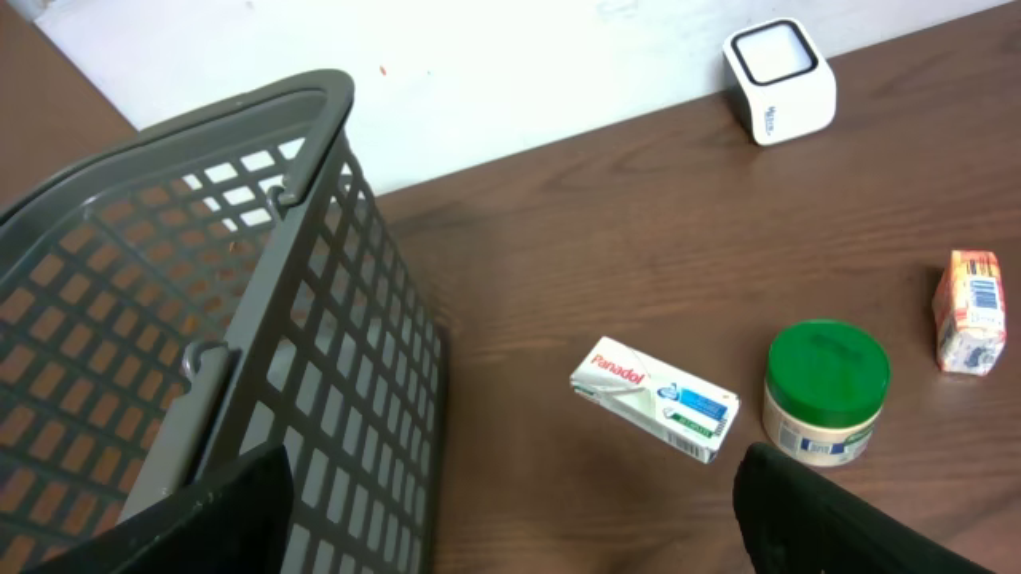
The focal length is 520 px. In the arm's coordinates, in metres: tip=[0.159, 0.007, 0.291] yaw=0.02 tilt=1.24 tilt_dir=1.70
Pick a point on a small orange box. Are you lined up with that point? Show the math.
Small orange box: at (969, 305)
Where the gripper would land if lowered vertically: below the picture
Offset right in the picture ≈ 0.241 m
Offset up in the picture ≈ 0.188 m
Picture right, in the arm's axes = (cos(yaw), sin(yaw)) = (cos(0.02), sin(0.02)) = (1.000, 0.020)
Picture up, in the arm's axes = (-sin(yaw), cos(yaw)) = (-0.020, 1.000)
Move = offset right · picture right + offset up · picture up = 0.241 · (1.000, 0.020) + 0.188 · (-0.020, 1.000) = (0.237, 0.193) m
Goal = tip + move = (0.159, 0.007) + (0.237, 0.193) = (0.396, 0.200) m
Distance to move = √(0.237² + 0.193²) = 0.306 m
Lined up (within 0.02 m)? 0.306 ≥ 0.02, so no
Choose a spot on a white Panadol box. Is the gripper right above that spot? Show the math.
White Panadol box: at (661, 397)
Where the gripper would land if lowered vertically: below the picture
Offset right in the picture ≈ 0.033 m
Offset up in the picture ≈ 0.168 m
Picture right, in the arm's axes = (cos(yaw), sin(yaw)) = (cos(0.02), sin(0.02)) = (1.000, 0.020)
Picture up, in the arm's axes = (-sin(yaw), cos(yaw)) = (-0.020, 1.000)
Move = offset right · picture right + offset up · picture up = 0.033 · (1.000, 0.020) + 0.168 · (-0.020, 1.000) = (0.030, 0.169) m
Goal = tip + move = (0.159, 0.007) + (0.030, 0.169) = (0.189, 0.176) m
Distance to move = √(0.030² + 0.169²) = 0.172 m
Lined up (within 0.02 m)? 0.172 ≥ 0.02, so no
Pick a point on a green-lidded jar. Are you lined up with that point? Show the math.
Green-lidded jar: at (827, 372)
Where the gripper would land if lowered vertically: below the picture
Offset right in the picture ≈ 0.131 m
Offset up in the picture ≈ 0.136 m
Picture right, in the arm's axes = (cos(yaw), sin(yaw)) = (cos(0.02), sin(0.02)) = (1.000, 0.020)
Picture up, in the arm's axes = (-sin(yaw), cos(yaw)) = (-0.020, 1.000)
Move = offset right · picture right + offset up · picture up = 0.131 · (1.000, 0.020) + 0.136 · (-0.020, 1.000) = (0.128, 0.139) m
Goal = tip + move = (0.159, 0.007) + (0.128, 0.139) = (0.287, 0.146) m
Distance to move = √(0.128² + 0.139²) = 0.189 m
Lined up (within 0.02 m)? 0.189 ≥ 0.02, so no
